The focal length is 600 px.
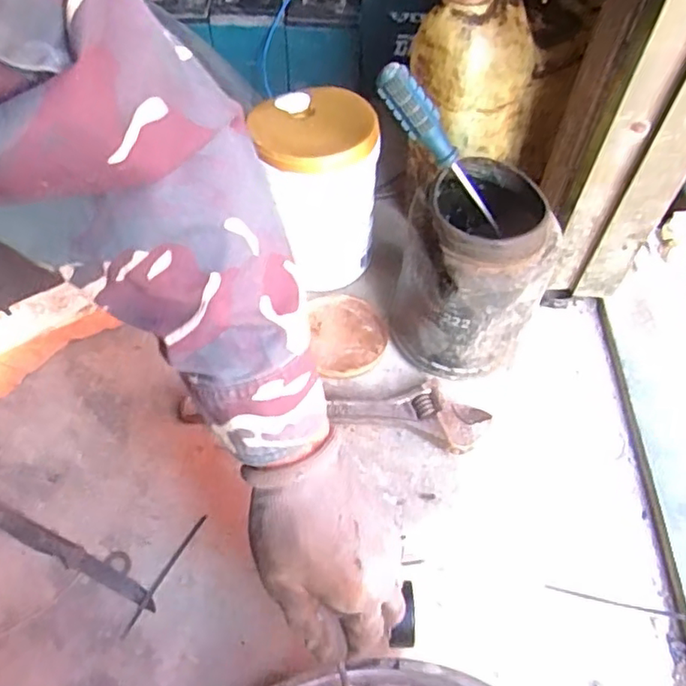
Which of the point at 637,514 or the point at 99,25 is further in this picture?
the point at 637,514

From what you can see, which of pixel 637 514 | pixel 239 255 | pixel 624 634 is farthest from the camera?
pixel 637 514

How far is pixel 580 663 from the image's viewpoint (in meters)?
0.447

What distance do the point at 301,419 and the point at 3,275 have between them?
31.4 centimetres

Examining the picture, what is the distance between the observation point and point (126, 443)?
558 mm

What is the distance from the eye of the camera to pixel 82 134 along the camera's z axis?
24.3 centimetres

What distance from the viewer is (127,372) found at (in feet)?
1.996

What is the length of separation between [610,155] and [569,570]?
0.341 meters

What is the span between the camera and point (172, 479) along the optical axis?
53.8cm

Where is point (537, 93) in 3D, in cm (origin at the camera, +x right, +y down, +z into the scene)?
(19.3, -24.8, 59.4)

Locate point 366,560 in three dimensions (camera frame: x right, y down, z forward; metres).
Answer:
(0.014, 0.131, 0.360)

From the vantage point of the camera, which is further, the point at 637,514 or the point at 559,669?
the point at 637,514

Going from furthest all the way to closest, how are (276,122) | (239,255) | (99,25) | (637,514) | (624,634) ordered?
(276,122)
(637,514)
(624,634)
(239,255)
(99,25)

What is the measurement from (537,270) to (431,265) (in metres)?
0.089

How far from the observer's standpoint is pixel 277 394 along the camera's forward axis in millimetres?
348

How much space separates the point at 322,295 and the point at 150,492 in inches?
10.39

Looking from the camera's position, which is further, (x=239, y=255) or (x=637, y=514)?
(x=637, y=514)

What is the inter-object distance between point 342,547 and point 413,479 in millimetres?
192

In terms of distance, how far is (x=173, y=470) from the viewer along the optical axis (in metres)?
0.542

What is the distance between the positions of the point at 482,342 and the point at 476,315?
0.152 feet

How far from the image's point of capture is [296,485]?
360 mm

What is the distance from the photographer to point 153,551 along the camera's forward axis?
1.659 feet

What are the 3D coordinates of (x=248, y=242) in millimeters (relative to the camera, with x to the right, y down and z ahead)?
(-51, -54, 320)
